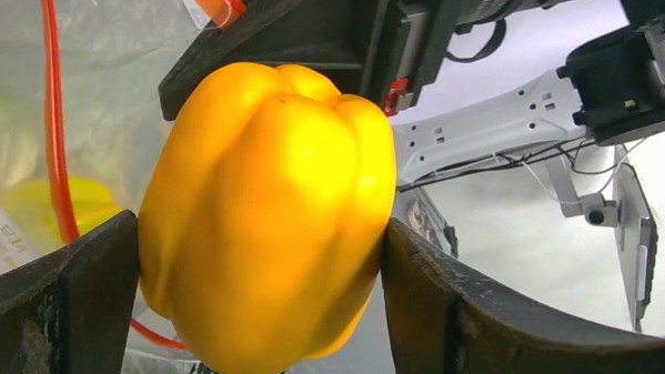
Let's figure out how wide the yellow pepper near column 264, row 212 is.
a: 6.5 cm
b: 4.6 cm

a

